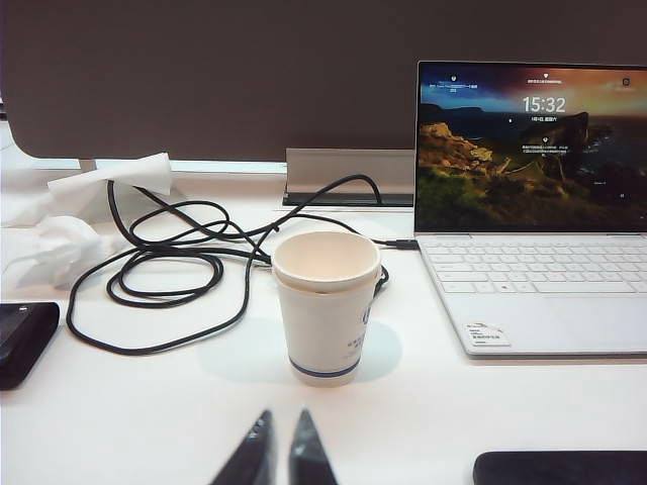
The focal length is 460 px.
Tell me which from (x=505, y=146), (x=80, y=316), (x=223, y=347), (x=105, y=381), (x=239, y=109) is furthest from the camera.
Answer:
(x=239, y=109)

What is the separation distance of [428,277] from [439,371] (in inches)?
5.35

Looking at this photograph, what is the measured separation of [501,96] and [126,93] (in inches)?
20.41

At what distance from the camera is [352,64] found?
25.90 inches

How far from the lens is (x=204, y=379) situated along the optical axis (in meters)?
0.331

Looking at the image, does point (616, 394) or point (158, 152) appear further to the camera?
point (158, 152)

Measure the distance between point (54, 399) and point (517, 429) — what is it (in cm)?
30.7

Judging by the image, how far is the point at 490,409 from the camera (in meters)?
0.313

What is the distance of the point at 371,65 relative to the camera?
0.658 meters

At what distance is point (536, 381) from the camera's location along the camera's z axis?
1.106 ft

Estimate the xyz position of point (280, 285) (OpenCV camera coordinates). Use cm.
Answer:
(-3.3, 2.7, 29.3)

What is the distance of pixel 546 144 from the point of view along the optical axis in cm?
53.6

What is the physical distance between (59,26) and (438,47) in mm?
525

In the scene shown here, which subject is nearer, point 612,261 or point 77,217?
point 612,261

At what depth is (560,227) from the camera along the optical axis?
1.789 ft

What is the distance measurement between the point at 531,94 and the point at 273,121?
35.8 centimetres

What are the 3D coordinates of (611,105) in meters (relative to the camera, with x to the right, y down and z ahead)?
(0.323, -0.160, 0.535)

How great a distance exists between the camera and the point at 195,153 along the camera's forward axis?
2.359 feet

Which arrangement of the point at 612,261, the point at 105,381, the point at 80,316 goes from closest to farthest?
the point at 105,381 < the point at 80,316 < the point at 612,261

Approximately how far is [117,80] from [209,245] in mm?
330

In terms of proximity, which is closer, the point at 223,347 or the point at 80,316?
the point at 223,347

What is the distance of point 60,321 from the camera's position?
38.7 cm

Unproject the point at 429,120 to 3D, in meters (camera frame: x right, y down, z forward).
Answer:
(0.111, -0.142, 0.528)
